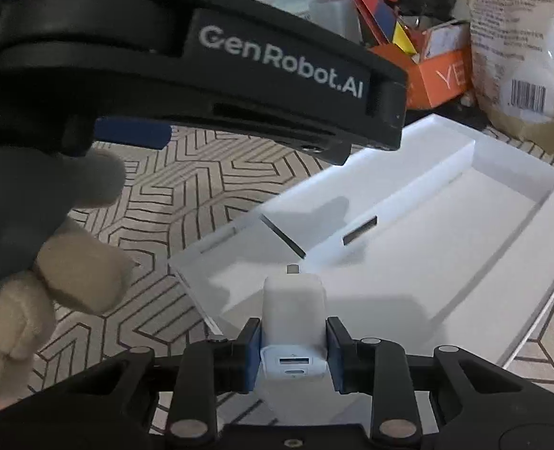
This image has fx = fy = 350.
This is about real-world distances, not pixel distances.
| Distance (the spot at (484, 197), the spot at (447, 259)) | 79 mm |
| depth of the spot at (484, 197) | 246 mm |
| dist the spot at (402, 67) to the spot at (154, 166) | 299 mm |
